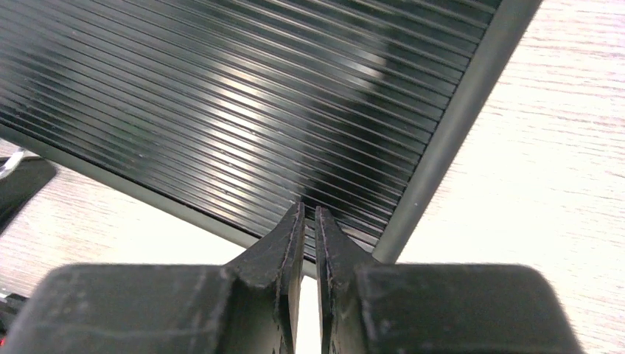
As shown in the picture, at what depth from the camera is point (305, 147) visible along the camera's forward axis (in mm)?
159

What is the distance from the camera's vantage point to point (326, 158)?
0.516ft

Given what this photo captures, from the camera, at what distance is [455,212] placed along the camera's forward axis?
20.2 centimetres

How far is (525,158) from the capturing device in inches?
7.13

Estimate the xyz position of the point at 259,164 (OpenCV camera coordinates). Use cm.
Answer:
(-2.9, -0.7, 16.9)

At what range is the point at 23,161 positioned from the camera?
9.16 inches

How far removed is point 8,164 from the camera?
0.738 feet

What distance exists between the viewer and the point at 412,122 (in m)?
0.140

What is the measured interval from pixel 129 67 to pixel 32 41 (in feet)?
0.203

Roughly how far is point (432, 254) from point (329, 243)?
0.471ft

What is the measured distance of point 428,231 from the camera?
0.690ft

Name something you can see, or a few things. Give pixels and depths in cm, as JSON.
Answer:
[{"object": "ribbed lid", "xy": [244, 96], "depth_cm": 16.0}]

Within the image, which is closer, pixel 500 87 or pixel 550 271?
pixel 500 87

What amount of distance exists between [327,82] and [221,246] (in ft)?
0.549

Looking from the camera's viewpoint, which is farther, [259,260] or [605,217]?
[605,217]

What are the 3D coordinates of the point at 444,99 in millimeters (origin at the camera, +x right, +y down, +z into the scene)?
(55, -34, 135)

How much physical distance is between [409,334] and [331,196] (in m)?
0.134

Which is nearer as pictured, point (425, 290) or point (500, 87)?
point (425, 290)
